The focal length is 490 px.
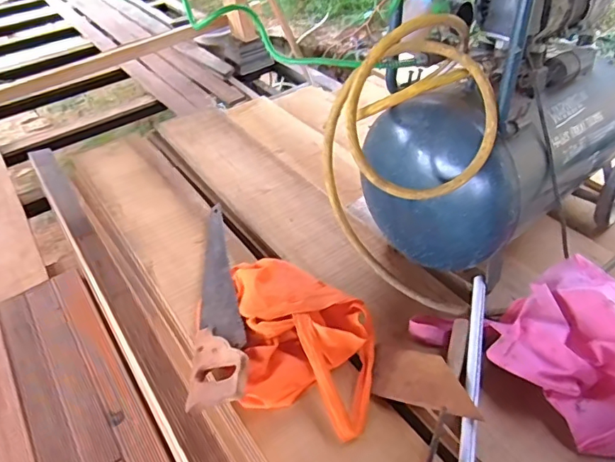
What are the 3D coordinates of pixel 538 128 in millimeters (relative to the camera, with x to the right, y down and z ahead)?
(361, -160, 724)

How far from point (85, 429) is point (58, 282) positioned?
0.506m

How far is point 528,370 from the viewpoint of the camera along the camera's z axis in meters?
0.685

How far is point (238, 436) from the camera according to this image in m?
0.803

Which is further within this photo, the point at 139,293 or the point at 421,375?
the point at 139,293

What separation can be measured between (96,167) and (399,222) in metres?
0.880

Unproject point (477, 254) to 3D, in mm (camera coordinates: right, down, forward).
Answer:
(267, 35, 746)

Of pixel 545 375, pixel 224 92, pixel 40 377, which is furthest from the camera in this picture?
pixel 224 92

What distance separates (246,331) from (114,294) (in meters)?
0.556

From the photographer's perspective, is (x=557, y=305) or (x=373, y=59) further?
(x=557, y=305)

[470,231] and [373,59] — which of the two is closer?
[373,59]

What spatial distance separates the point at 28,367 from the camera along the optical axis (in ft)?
4.193

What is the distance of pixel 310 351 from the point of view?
78.2cm

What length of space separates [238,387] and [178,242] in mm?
448

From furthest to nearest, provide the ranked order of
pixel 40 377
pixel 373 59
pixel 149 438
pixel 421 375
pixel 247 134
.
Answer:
pixel 247 134 → pixel 40 377 → pixel 149 438 → pixel 421 375 → pixel 373 59

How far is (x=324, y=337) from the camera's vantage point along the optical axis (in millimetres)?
793

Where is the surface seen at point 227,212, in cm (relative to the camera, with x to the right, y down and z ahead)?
(-17.6, -4.4, 115.9)

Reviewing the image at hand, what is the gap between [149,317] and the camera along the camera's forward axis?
1.110 meters

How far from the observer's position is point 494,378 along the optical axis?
733 mm

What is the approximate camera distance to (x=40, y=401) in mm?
1198

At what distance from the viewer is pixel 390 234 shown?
0.863 m

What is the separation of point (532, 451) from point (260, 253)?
620mm

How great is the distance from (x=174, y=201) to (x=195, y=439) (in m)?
0.530
